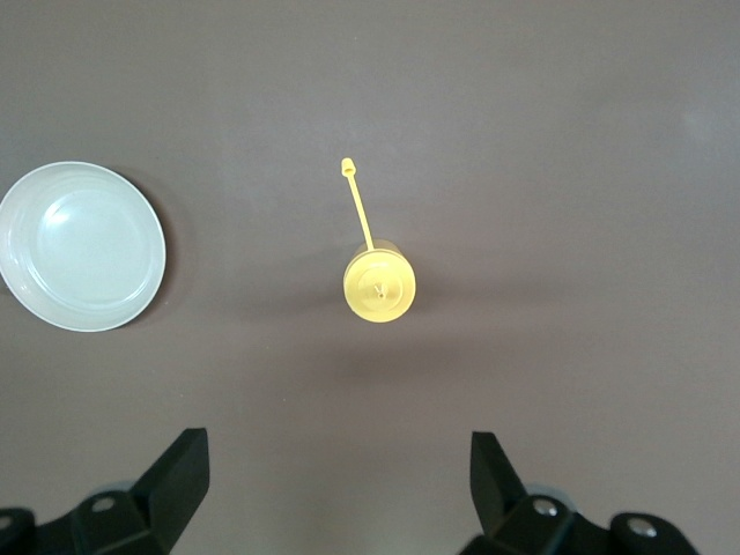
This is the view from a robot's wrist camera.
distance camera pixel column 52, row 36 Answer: 0.504m
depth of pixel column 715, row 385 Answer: 0.566m
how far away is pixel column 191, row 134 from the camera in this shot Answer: 0.519m
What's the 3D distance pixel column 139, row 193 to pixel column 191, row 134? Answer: 0.090m
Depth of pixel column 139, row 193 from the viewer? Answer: 0.505m
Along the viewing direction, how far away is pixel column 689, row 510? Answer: 0.593m
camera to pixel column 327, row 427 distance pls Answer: 0.575m
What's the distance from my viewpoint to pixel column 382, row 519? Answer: 0.596m
